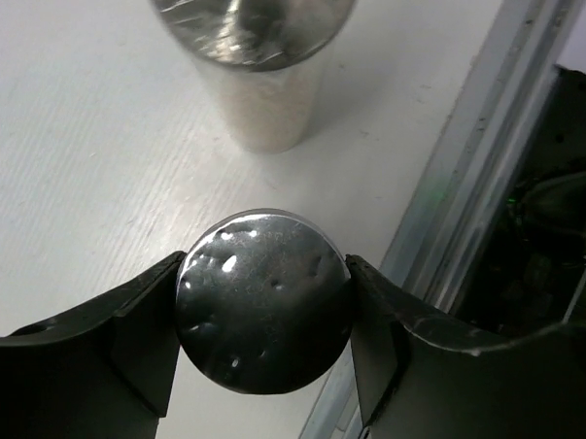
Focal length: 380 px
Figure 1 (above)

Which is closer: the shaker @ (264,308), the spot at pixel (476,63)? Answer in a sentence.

When the shaker @ (264,308) and the spot at pixel (476,63) are compared by distance to the camera, the closer is the shaker @ (264,308).

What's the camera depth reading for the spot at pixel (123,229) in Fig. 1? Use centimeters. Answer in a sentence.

The z-distance from the camera to the spot at pixel (123,229) in Fig. 1 is 26.1 centimeters.

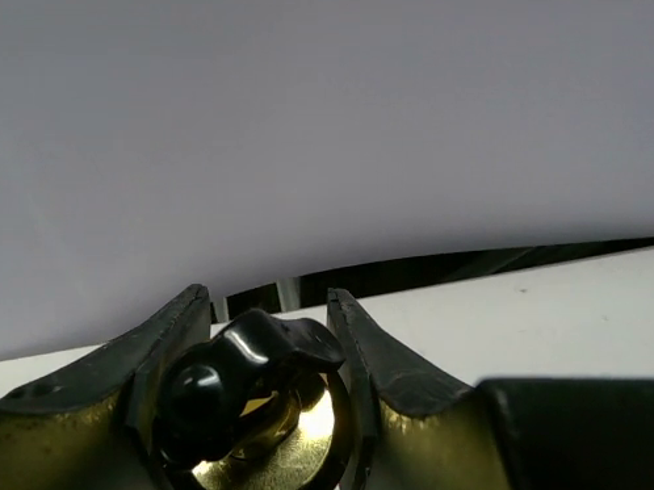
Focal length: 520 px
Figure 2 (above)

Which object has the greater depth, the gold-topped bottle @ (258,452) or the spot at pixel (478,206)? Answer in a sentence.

Between the gold-topped bottle @ (258,452) and the spot at pixel (478,206), the more distant from the lens is the spot at pixel (478,206).

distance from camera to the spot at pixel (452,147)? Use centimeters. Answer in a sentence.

The range from the camera to the spot at pixel (452,147) is 43.4 centimeters.

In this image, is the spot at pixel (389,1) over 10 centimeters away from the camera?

yep

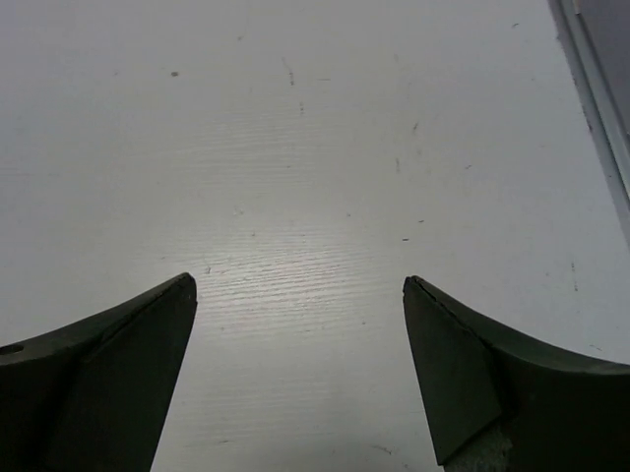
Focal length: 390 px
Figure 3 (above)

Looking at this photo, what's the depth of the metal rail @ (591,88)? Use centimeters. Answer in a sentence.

Looking through the camera, the metal rail @ (591,88) is about 39.6 centimeters away.

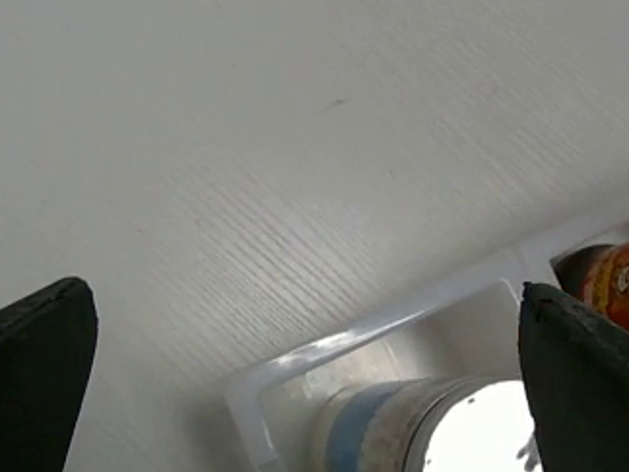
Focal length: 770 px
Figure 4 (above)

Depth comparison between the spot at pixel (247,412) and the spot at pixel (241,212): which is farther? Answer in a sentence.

Of the spot at pixel (247,412) and the spot at pixel (241,212), the more distant from the viewpoint is the spot at pixel (241,212).

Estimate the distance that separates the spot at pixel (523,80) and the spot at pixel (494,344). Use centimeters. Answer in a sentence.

Taking depth into account, the spot at pixel (523,80) and the spot at pixel (494,344) are 15.5 centimeters apart.

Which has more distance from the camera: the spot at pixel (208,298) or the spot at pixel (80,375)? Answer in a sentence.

Between the spot at pixel (80,375) and the spot at pixel (208,298), the object deeper in the scene is the spot at pixel (208,298).

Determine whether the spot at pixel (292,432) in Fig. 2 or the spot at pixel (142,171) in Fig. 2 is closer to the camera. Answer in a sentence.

Of the spot at pixel (292,432) in Fig. 2 and the spot at pixel (142,171) in Fig. 2, the shallower in depth is the spot at pixel (292,432) in Fig. 2.

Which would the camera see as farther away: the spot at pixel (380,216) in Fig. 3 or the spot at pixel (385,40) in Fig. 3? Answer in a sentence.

Of the spot at pixel (380,216) in Fig. 3 and the spot at pixel (385,40) in Fig. 3, the one with the larger depth is the spot at pixel (385,40) in Fig. 3.

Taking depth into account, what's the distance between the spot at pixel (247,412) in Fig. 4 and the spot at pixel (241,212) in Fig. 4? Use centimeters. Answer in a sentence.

Between the spot at pixel (247,412) in Fig. 4 and the spot at pixel (241,212) in Fig. 4, the distance is 11.7 centimeters.

